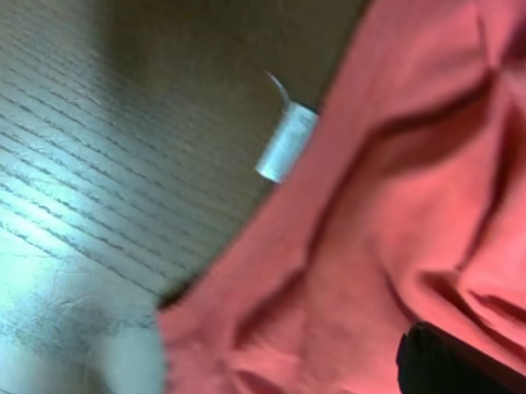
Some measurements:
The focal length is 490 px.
gripper lateral delta to the red cloth at (447, 220):
98 millimeters to the right
distance, fingertips to the white tag at (298, 123):
123 millimeters
the red cloth at (447, 220) camera range:
188 millimeters
